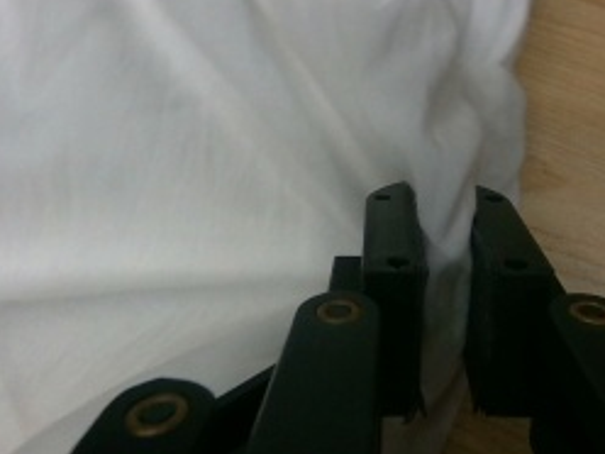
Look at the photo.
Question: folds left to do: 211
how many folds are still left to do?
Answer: 211 folds

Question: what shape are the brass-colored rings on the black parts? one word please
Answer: round

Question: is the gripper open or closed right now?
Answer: the gripper is partly open, with a small gap between its fingers.

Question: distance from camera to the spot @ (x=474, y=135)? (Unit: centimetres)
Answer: Approx. 9.9 centimetres.

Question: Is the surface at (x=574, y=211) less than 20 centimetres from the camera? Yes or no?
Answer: Yes.

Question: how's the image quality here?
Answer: a bit blurry and dim

